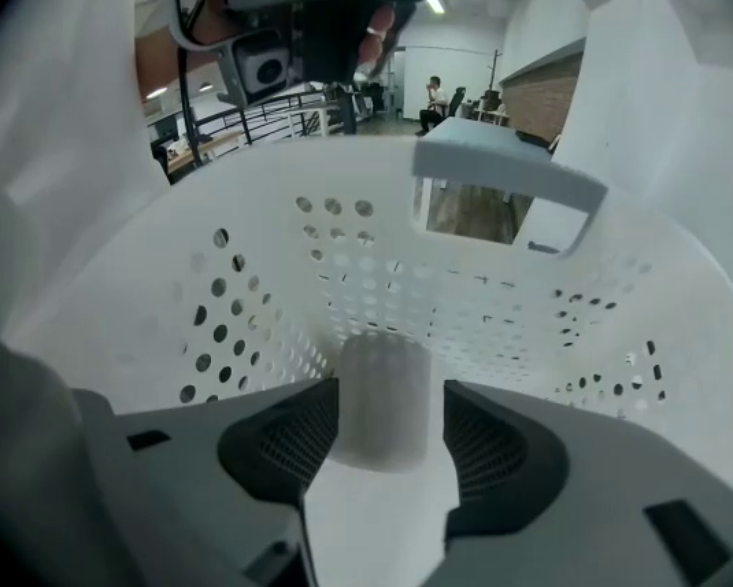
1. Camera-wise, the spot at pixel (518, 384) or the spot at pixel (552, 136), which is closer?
the spot at pixel (518, 384)
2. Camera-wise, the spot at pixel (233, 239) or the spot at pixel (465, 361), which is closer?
the spot at pixel (233, 239)
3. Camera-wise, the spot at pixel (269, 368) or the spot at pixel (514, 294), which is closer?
the spot at pixel (514, 294)
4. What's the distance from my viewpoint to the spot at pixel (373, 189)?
8.3 centimetres
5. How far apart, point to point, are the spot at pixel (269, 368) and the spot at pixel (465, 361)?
15.6 centimetres
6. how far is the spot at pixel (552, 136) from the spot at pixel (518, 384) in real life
196.2 centimetres
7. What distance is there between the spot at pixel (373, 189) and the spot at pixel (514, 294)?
9.4 centimetres
